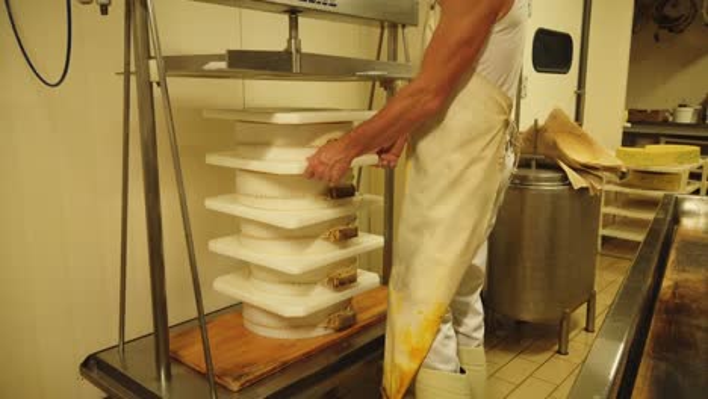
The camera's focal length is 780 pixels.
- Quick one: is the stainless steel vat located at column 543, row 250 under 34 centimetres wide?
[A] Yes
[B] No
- B
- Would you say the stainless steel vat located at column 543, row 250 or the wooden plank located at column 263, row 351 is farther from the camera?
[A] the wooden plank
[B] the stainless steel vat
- B
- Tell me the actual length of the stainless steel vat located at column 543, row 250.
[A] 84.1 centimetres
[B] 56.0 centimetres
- A
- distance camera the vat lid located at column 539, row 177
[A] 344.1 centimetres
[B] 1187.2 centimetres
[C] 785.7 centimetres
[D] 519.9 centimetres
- A
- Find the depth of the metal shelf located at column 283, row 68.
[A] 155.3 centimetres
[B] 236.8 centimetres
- B
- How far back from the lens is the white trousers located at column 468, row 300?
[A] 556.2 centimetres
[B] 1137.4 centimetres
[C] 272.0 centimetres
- C
